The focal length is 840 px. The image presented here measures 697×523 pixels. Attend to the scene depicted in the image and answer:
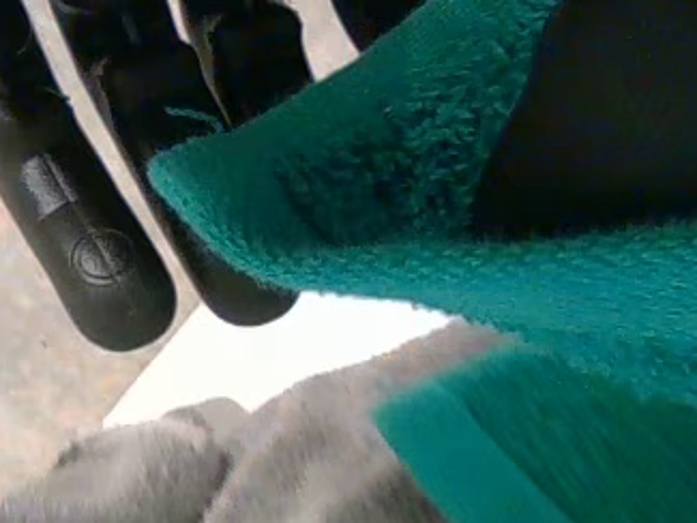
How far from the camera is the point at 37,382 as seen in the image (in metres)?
0.583

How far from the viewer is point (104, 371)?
1.951 feet

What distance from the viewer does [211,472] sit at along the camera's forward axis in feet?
0.986

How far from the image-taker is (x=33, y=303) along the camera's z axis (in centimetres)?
57.1

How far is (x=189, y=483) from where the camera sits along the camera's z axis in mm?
296

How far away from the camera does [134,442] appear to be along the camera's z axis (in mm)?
309

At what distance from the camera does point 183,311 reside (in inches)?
23.60

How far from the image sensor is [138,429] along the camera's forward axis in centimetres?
31.4

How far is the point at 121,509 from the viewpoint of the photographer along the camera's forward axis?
0.940 ft
